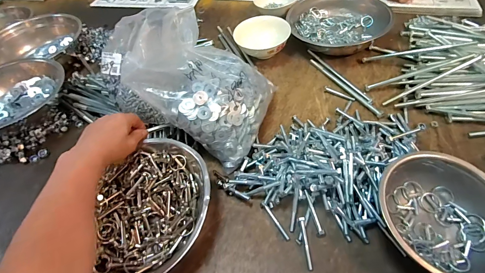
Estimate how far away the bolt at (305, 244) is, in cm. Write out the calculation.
Edges: (301, 216), (311, 271)
Physical size: about 8.1 cm
Size in the image = sqrt((311 - 301)^2 + (271 - 216)^2) = 56 px
Focal length: about 280 px
Distance = focal length * physical size / size in the image = 280 * 8.1 / 56 = 40.5 cm
